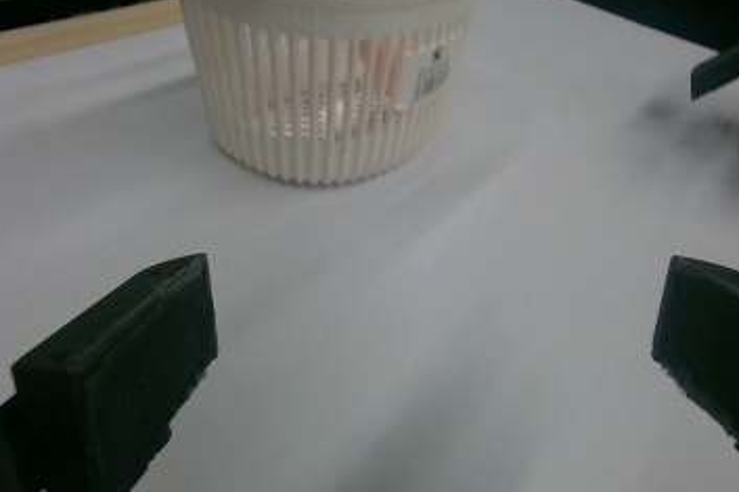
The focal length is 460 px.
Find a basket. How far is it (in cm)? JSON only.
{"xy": [327, 63], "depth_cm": 19.5}
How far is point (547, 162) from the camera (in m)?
0.30
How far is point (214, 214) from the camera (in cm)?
22.3
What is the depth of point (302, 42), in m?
0.18
